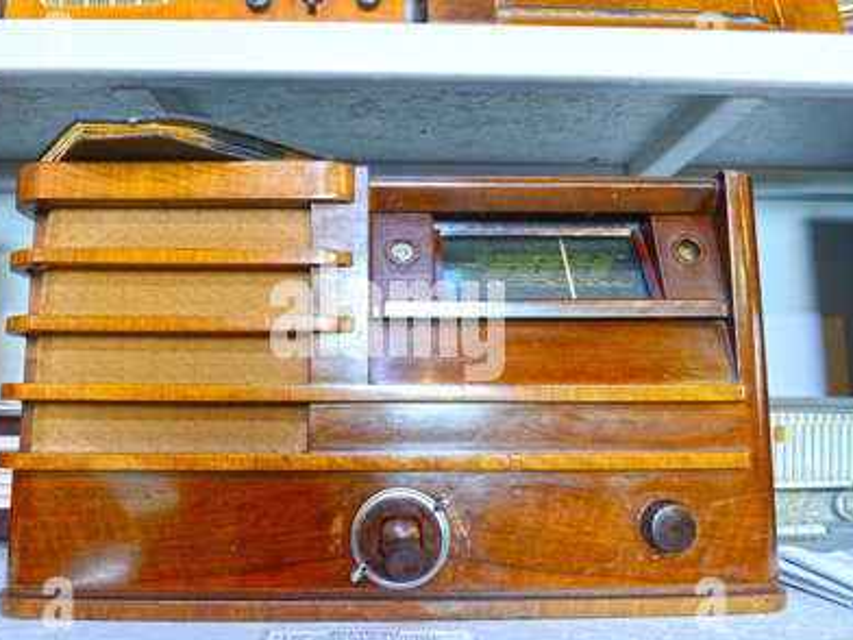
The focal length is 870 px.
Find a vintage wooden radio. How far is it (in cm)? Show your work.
Location: (386, 395)
Opposite edges: (7, 388), (764, 401)
Apparent size = sqrt((764 - 7)^2 + (401 - 388)^2) = 757 px
Physical size: about 51.7 cm
Depth = focal length * physical size / apparent size = 870 * 51.7 / 757 = 59.4 cm
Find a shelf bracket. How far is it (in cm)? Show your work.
Location: (690, 133)
Opposite edges: (629, 175), (756, 96)
Apparent size = sqrt((756 - 629)^2 + (175 - 96)^2) = 150 px
Physical size: about 14.0 cm
Depth = focal length * physical size / apparent size = 870 * 14.0 / 150 = 81.2 cm
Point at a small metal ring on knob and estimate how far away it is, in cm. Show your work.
Location: (425, 510)
Opposite edges: (353, 582), (444, 497)
Apparent size = sqrt((444 - 353)^2 + (582 - 497)^2) = 125 px
Physical size: about 8.2 cm
Depth = focal length * physical size / apparent size = 870 * 8.2 / 125 = 57.1 cm
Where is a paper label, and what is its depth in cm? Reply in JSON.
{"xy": [366, 638], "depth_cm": 53.7}
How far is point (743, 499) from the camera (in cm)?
59.2
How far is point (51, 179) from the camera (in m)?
0.600
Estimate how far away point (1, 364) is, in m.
0.964
